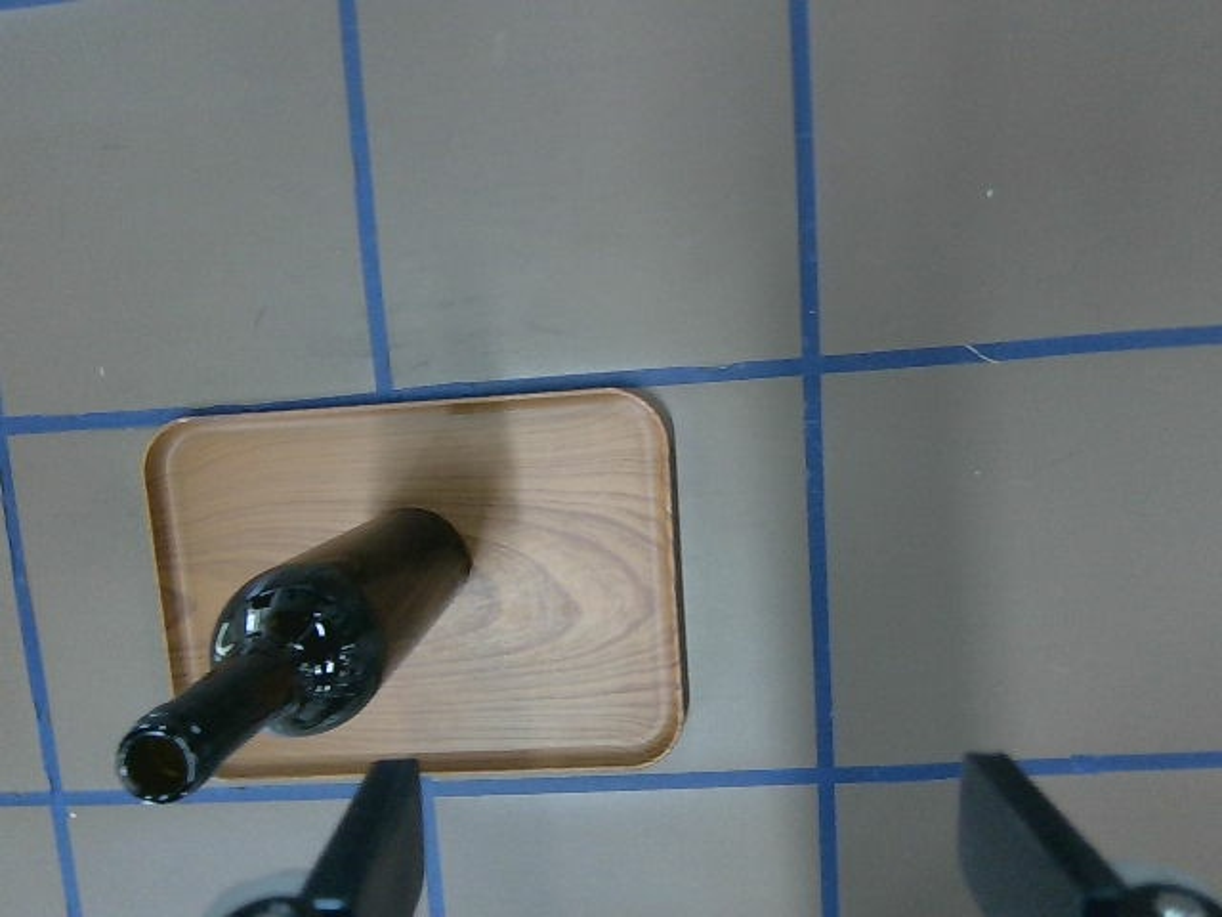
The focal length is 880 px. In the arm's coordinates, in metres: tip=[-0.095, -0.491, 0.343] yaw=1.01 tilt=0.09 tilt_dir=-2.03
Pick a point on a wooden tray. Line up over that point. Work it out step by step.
Wooden tray: at (548, 667)
Where the gripper would land: (692, 492)
Error right in the image ≈ -0.084 m
Error up in the image ≈ -0.105 m
Image right, in the arm's axes = (cos(yaw), sin(yaw)) = (cos(1.01), sin(1.01)) = (0.532, 0.847)
Image up, in the arm's axes = (-sin(yaw), cos(yaw)) = (-0.847, 0.532)
Move = error right × image right + error up × image up = -0.084 × (0.532, 0.847) + (-0.105) × (-0.847, 0.532) = (0.044, -0.127) m
Target = tip + move = (-0.095, -0.491) + (0.044, -0.127) = (-0.051, -0.618) m
Distance to move = √(0.044² + (-0.127)²) = 0.134 m
Lined up already (within 0.02 m)? 0.134 ≥ 0.02, so no
